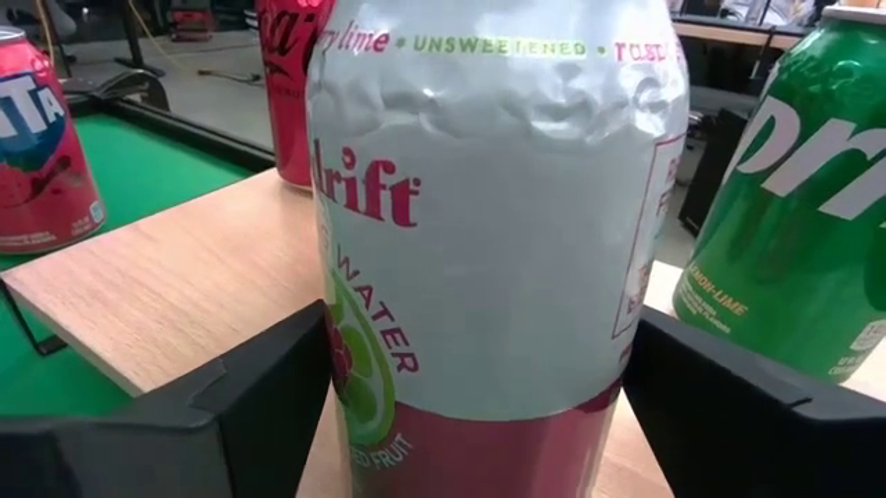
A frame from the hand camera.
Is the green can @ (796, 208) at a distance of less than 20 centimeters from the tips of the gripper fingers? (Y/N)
Y
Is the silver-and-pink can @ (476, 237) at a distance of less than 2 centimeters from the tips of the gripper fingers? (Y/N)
N
